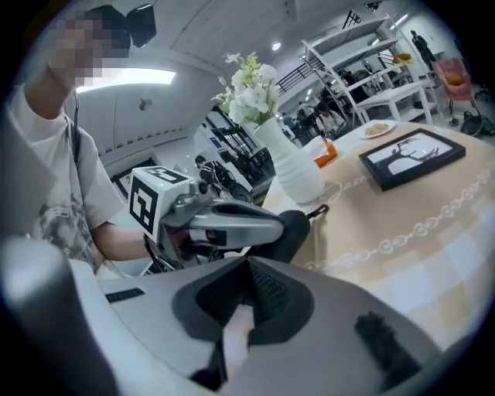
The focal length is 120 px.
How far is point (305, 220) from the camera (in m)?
0.158
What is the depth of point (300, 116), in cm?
316.6
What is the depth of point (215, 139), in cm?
374.2
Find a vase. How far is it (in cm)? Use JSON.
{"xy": [298, 173], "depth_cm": 22.7}
